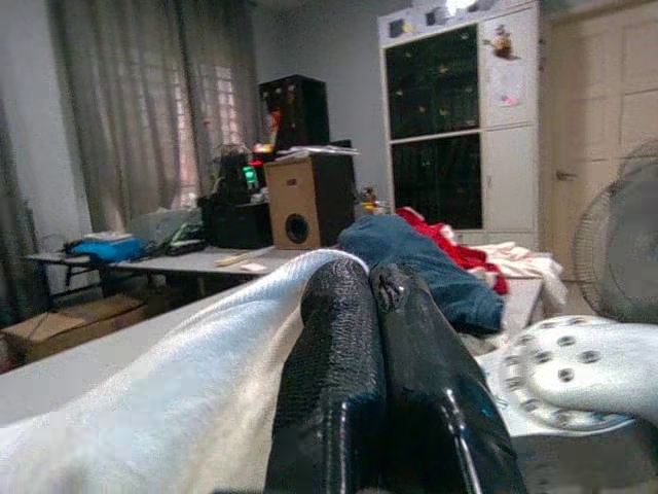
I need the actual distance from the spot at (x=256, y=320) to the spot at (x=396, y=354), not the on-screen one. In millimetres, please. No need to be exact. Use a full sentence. The vector from the spot at (x=256, y=320) to the spot at (x=396, y=354) has a length of 43 mm.
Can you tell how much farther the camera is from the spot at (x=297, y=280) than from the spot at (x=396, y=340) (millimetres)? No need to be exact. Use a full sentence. The depth gap between the spot at (x=396, y=340) and the farther spot at (x=297, y=280) is 32 mm.
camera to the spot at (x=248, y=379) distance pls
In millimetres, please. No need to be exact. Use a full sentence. The camera is separated from the spot at (x=248, y=379) by 95 mm.
